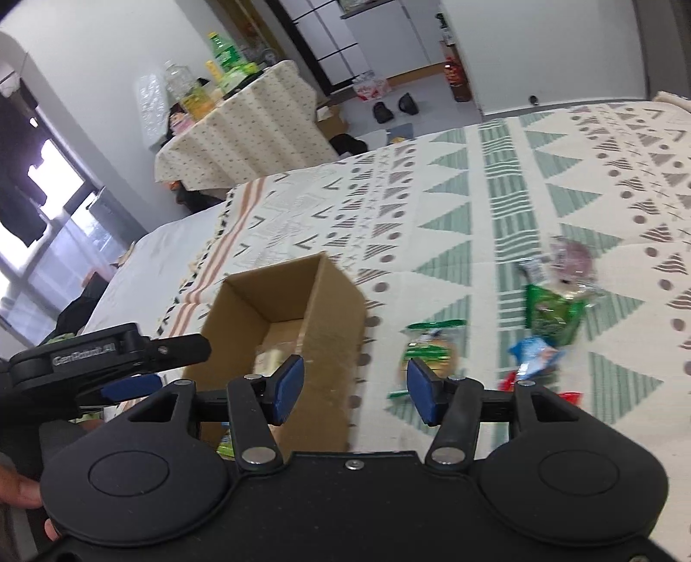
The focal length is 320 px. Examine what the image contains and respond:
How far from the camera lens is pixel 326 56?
2630mm

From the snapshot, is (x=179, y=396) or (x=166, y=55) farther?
(x=166, y=55)

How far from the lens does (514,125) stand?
0.473 m

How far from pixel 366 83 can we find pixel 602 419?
2.604m

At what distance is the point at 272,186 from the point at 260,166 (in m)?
0.168

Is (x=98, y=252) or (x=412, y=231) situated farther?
(x=98, y=252)

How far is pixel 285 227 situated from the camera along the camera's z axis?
23.79 inches

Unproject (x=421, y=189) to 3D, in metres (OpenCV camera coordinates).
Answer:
(0.104, -0.146, 0.477)

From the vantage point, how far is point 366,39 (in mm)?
2040

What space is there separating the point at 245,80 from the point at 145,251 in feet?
2.330

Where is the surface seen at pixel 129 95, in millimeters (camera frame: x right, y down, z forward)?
(-1253, -1051, 1231)

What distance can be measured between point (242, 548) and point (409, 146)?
637 millimetres

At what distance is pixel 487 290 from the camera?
30.9 cm

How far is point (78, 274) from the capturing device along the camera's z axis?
6.536ft

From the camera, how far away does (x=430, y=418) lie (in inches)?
3.46

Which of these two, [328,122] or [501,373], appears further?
[328,122]

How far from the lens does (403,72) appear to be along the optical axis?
222.6cm
